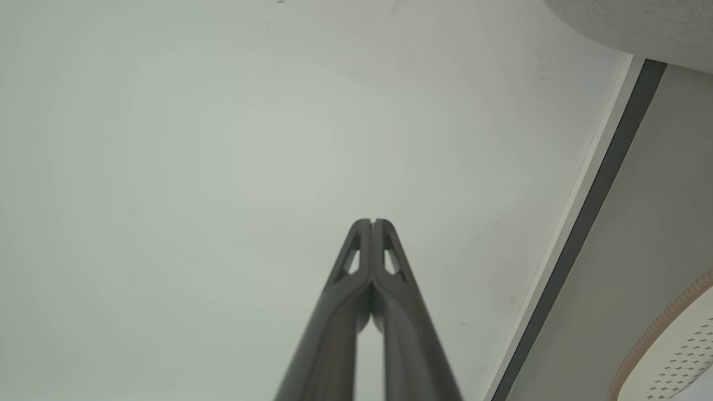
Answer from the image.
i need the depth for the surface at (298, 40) Looks like 19.4 in.
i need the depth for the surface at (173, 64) Looks like 20.0 in.
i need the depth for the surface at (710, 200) Looks like 16.9 in.
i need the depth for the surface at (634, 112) Looks like 20.7 in.
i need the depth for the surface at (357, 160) Looks like 22.6 in.
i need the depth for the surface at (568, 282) Looks like 28.0 in.
